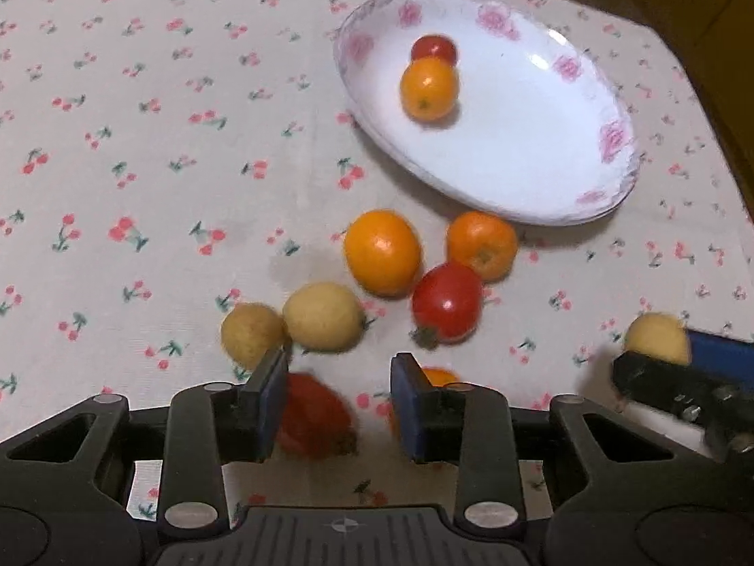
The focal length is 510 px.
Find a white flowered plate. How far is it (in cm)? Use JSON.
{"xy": [540, 145], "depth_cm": 28.6}
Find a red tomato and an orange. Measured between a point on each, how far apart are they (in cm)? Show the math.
Red tomato: at (446, 302), depth ≈ 20.3 cm
Orange: at (381, 246), depth ≈ 20.7 cm
Difference across the image ≈ 3.5 cm
Depth difference = 20.7 − 20.3 = 0.4 cm
Total distance = √(difference across the image² + depth difference²) = √(3.5² + 0.4²) = 3.5 cm
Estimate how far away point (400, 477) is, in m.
0.189
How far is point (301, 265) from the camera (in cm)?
22.5
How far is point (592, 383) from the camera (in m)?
0.224
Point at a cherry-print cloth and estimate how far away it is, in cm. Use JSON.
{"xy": [132, 148], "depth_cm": 23.6}
